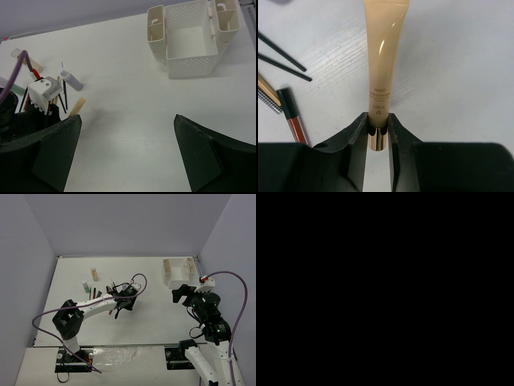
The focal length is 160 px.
Tell me the distance from the viewpoint to pixel [348, 175].
A: 0.272m B: 0.036m C: 0.070m D: 0.138m

C

What's the range from the camera to the red tube at pixel [293, 120]?
A: 1.409m B: 0.378m C: 0.196m D: 0.730m

C

Measured from the camera, is the tan tube at pixel [383, 60] farther than pixel [394, 143]?
A: No B: Yes

B

distance from camera to pixel [426, 79]?
A: 0.100m B: 0.385m C: 0.196m D: 0.051m

C

depth from camera for pixel [307, 46]
A: 0.334m B: 0.180m C: 0.097m D: 0.052m

B

